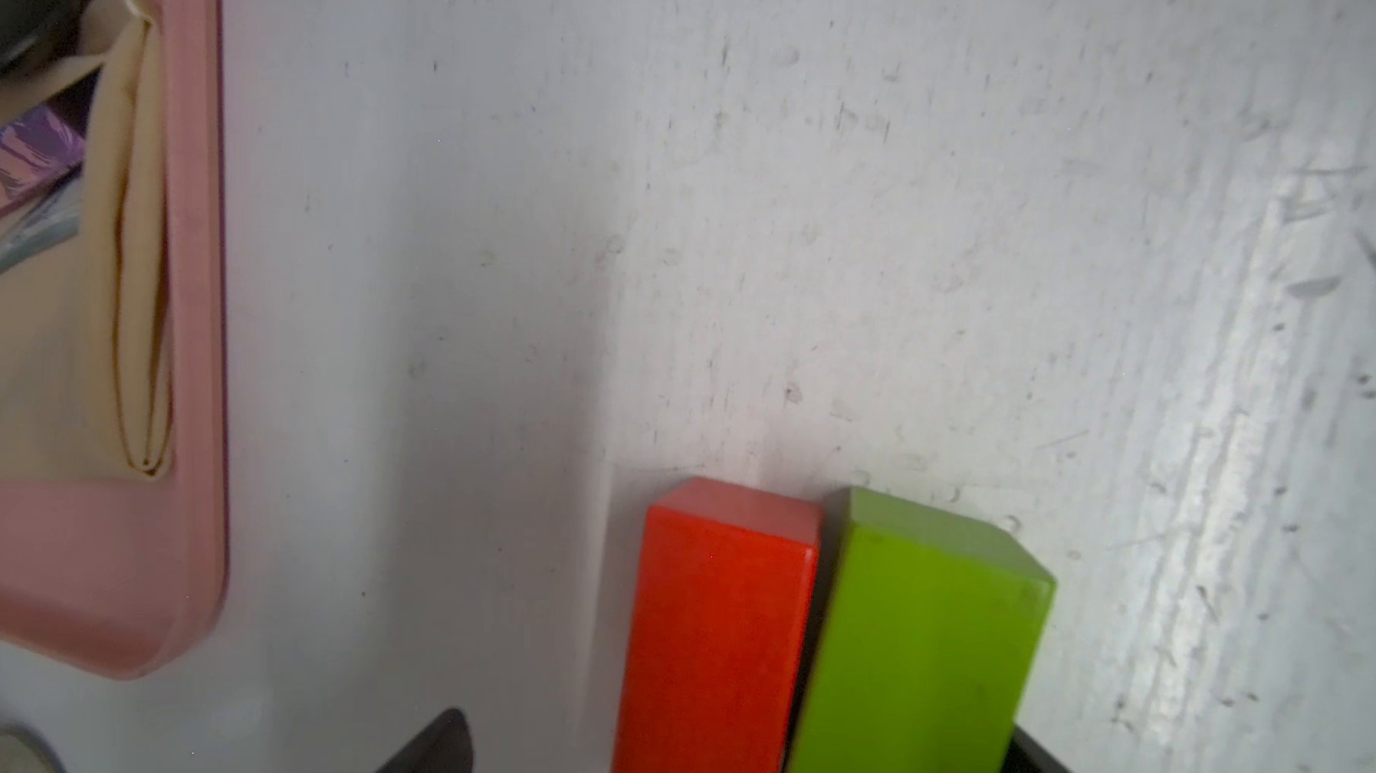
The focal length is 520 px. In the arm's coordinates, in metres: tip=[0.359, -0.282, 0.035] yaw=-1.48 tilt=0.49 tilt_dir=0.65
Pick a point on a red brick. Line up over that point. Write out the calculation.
Red brick: pixel (714, 681)
Where the gripper would land: (718, 728)
Gap right in the image ≈ 0.002 m
Gap up in the image ≈ 0.012 m
Image right, in the arm's axes = (cos(yaw), sin(yaw)) = (cos(-1.48), sin(-1.48)) = (0.091, -0.996)
Image up, in the arm's axes = (-sin(yaw), cos(yaw)) = (0.996, 0.091)
Move = gap right · image right + gap up · image up = 0.002 · (0.091, -0.996) + 0.012 · (0.996, 0.091) = (0.012, -0.001) m
New position = tip + move = (0.359, -0.282) + (0.012, -0.001) = (0.371, -0.283) m
Distance to move = √(0.012² + (-0.001)²) = 0.012 m
Lined up before the move (within 0.02 m)? 0.012 < 0.02, so yes
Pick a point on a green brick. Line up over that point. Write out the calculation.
Green brick: pixel (908, 702)
Where the gripper would land: (718, 728)
Gap right in the image ≈ 0.032 m
Gap up in the image ≈ 0.013 m
Image right, in the arm's axes = (cos(yaw), sin(yaw)) = (cos(-1.48), sin(-1.48)) = (0.091, -0.996)
Image up, in the arm's axes = (-sin(yaw), cos(yaw)) = (0.996, 0.091)
Move = gap right · image right + gap up · image up = 0.032 · (0.091, -0.996) + 0.013 · (0.996, 0.091) = (0.016, -0.031) m
New position = tip + move = (0.359, -0.282) + (0.016, -0.031) = (0.375, -0.313) m
Distance to move = √(0.016² + (-0.031)²) = 0.035 m
Lined up before the move (within 0.02 m)? 0.035 ≥ 0.02, so no
